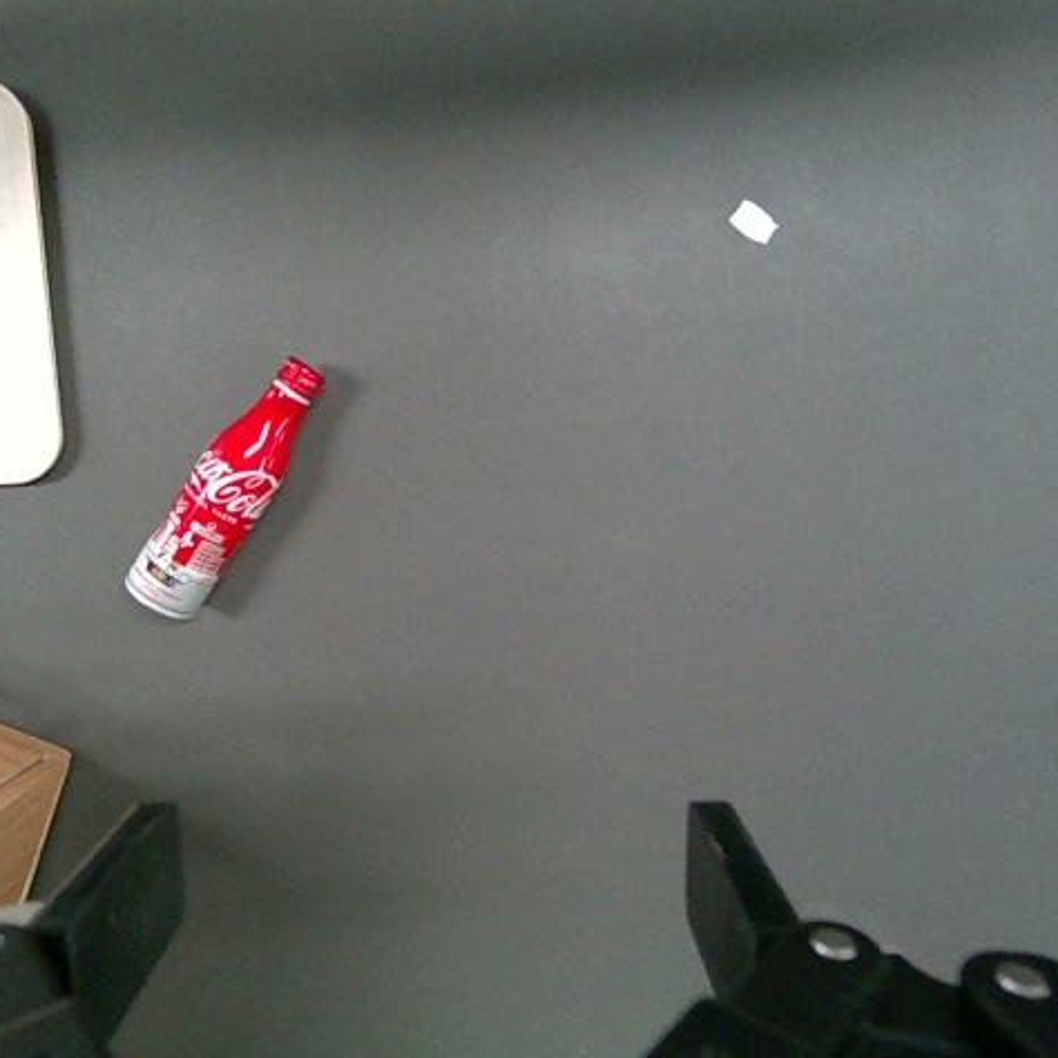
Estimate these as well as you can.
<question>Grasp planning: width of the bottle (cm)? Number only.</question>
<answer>5.2</answer>
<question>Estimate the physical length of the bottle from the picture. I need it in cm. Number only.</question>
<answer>19.0</answer>
